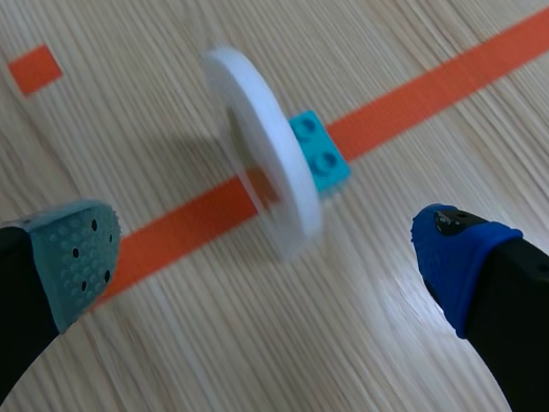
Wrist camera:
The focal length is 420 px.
The distance between the lens and the wooden tabletop at <510, 95> is 0.20 m.
Seen from the camera, of point <433, 365> and point <67, 141> the further one is point <67, 141>.
The actual distance between point <65, 17> and the wooden tabletop at <510, 95> is close to 0.22 m.
